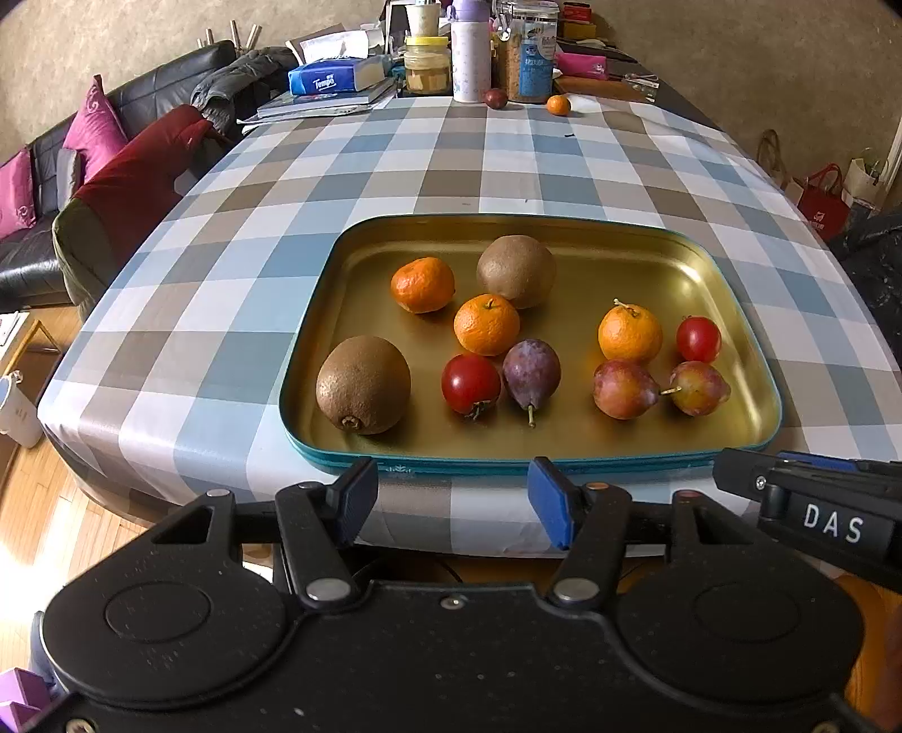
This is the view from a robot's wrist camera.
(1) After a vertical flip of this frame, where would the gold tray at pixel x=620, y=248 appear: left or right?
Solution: Right.
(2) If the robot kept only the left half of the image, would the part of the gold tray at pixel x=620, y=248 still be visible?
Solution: No.
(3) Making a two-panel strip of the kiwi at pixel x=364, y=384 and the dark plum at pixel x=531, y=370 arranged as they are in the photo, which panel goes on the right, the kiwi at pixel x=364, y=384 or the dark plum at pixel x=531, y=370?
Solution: The dark plum.
